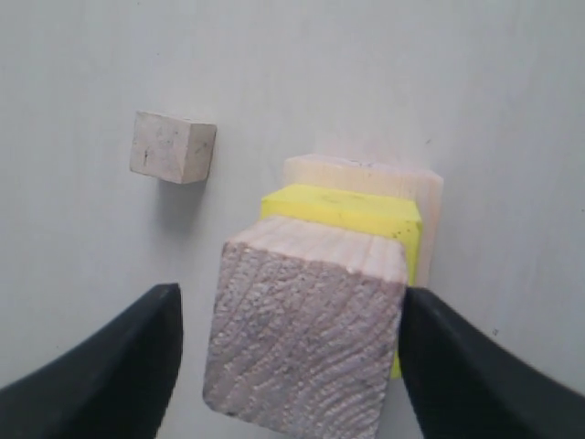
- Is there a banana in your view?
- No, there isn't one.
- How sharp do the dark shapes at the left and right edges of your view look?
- Blurry and out of focus
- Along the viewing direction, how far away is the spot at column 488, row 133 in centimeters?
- 28 centimetres from the camera.
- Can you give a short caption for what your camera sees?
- A stack of blocks, including a yellow one, sits near a small separate cube on a pale surface.
